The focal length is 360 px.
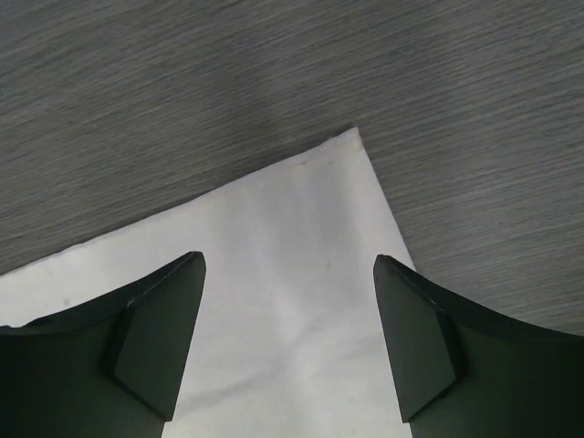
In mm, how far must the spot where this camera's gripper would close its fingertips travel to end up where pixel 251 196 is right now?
71

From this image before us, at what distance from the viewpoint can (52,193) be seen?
233 millimetres

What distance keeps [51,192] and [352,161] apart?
0.642 ft

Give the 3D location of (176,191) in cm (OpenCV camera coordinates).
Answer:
(-7.2, -1.7, 22.1)

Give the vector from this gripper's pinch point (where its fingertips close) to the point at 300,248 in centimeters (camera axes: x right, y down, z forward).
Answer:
(0.7, 0.0, 6.5)

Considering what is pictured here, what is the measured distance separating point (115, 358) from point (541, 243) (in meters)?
0.212

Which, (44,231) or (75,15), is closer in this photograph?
(75,15)

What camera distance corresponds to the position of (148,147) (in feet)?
0.718

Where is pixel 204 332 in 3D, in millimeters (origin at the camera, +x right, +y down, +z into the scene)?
(-58, 74, 232)

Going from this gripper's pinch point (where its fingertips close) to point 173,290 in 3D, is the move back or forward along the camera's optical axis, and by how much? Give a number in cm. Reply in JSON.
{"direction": "back", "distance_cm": 3.7}

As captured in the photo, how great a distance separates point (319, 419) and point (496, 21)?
25.2 centimetres

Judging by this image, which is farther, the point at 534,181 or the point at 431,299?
the point at 534,181

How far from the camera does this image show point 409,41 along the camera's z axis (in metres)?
0.190

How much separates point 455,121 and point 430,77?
0.028m

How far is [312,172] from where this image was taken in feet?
0.672

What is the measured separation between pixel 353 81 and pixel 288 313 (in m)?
0.141

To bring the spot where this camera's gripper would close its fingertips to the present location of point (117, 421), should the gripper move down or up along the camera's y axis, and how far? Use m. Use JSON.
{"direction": "down", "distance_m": 0.029}

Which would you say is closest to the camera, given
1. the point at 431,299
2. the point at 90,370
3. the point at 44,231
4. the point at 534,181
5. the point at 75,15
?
the point at 90,370

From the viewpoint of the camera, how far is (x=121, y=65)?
0.214 metres

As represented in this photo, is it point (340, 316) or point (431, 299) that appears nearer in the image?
point (431, 299)

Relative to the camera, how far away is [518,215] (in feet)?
0.639

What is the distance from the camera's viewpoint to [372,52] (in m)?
0.193

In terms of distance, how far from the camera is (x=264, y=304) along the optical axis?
0.223 m

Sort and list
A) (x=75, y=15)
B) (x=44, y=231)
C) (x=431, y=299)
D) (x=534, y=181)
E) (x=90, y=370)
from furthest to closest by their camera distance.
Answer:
(x=44, y=231) > (x=75, y=15) > (x=534, y=181) > (x=431, y=299) > (x=90, y=370)

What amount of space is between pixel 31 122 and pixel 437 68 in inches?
9.82

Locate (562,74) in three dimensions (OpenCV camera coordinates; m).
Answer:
(0.139, -0.074, 0.182)

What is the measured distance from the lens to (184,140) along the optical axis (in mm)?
215
